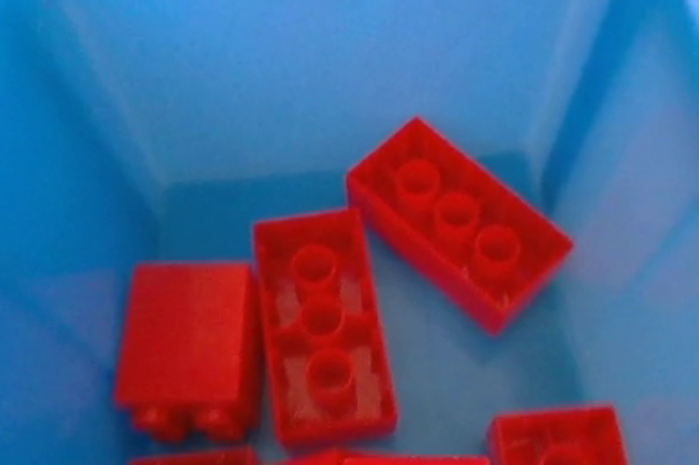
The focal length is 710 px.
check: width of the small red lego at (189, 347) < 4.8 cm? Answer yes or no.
Yes
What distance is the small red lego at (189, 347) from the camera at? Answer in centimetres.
18.3 cm
